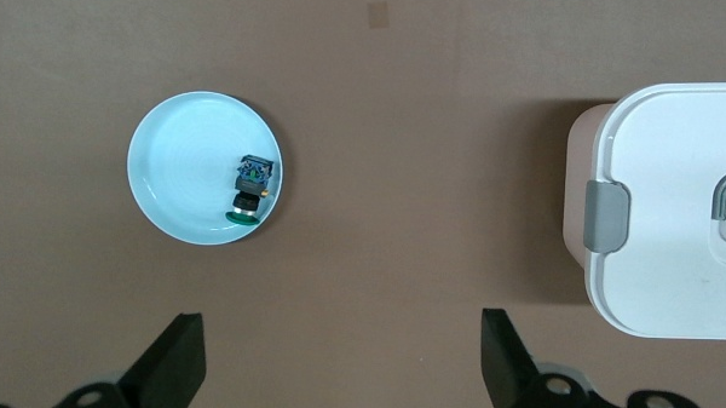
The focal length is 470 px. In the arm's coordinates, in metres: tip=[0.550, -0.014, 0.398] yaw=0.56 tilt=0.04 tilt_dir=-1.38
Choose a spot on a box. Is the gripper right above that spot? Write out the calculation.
Box: pixel (674, 259)
Going straight down, the gripper lands at: (372, 151)
Error right in the picture ≈ 0.278 m
Error up in the picture ≈ -0.082 m
Picture right, in the arm's axes = (cos(yaw), sin(yaw)) = (cos(0.56), sin(0.56)) = (0.847, 0.531)
Picture up, in the arm's axes = (-sin(yaw), cos(yaw)) = (-0.531, 0.847)
Move = error right * picture right + error up * picture up = 0.278 * (0.847, 0.531) + (-0.082) * (-0.531, 0.847) = (0.279, 0.078) m
Goal = tip + move = (0.550, -0.014) + (0.279, 0.078) = (0.829, 0.064) m
Distance to move = sqrt(0.279^2 + 0.078^2) = 0.290 m
Lined up (within 0.02 m)? 0.290 >= 0.02, so no
